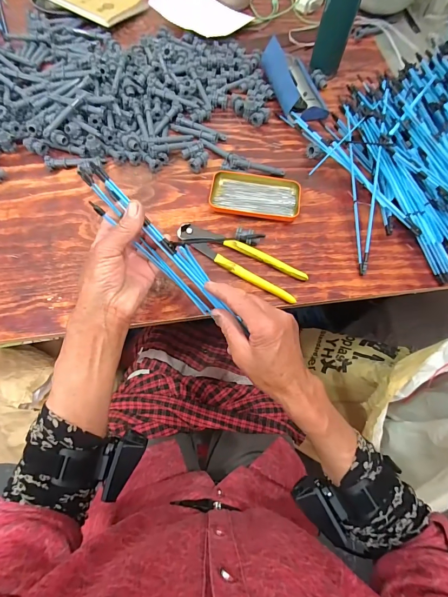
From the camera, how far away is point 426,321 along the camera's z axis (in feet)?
3.228

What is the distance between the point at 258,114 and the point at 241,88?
93 mm

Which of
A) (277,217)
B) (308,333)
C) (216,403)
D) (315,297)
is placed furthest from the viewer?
(308,333)

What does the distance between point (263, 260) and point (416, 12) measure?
34.69 inches

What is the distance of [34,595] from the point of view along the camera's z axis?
0.642 feet

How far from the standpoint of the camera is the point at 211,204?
0.514m

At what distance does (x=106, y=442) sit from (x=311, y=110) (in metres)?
0.652

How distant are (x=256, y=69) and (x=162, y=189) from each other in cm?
35.5

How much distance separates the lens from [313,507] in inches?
13.38

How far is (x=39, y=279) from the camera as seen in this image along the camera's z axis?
465 millimetres

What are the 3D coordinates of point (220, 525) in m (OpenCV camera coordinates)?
(-0.004, 0.232, 0.322)

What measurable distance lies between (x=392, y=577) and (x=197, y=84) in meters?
0.760

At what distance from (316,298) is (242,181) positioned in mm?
241

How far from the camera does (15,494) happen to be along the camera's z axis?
0.963 feet

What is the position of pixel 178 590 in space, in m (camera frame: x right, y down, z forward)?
(-0.031, 0.200, 0.216)

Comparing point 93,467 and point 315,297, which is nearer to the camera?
point 93,467

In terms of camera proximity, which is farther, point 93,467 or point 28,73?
point 28,73

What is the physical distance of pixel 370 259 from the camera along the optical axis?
1.641 ft

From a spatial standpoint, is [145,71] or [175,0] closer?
[145,71]

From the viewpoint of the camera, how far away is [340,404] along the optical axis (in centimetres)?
78.1

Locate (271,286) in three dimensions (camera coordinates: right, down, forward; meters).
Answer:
(0.070, -0.018, 0.462)

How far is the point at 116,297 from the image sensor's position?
32.1 centimetres

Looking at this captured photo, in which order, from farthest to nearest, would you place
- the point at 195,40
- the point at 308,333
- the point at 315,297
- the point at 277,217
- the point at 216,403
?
the point at 308,333
the point at 195,40
the point at 216,403
the point at 277,217
the point at 315,297
